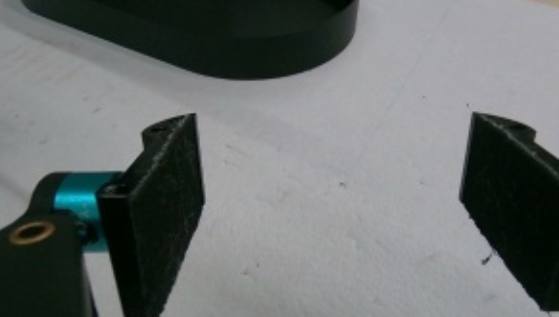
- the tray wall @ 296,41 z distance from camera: 250 mm
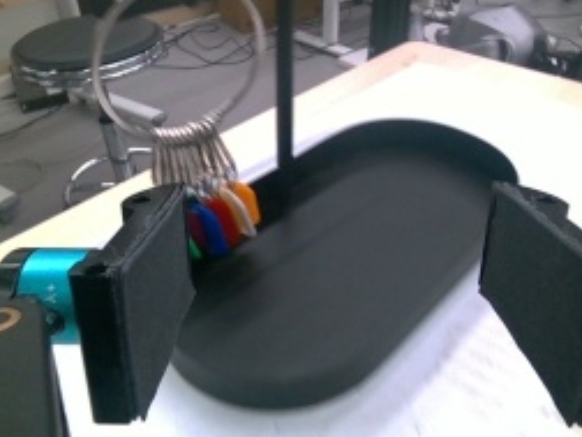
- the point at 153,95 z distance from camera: 1986 mm
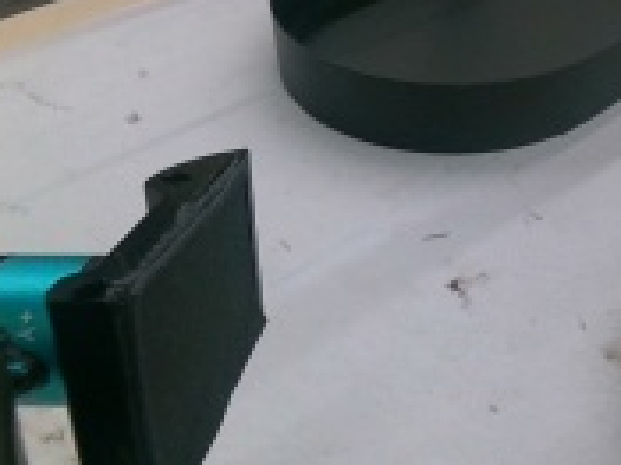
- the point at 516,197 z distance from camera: 258 mm
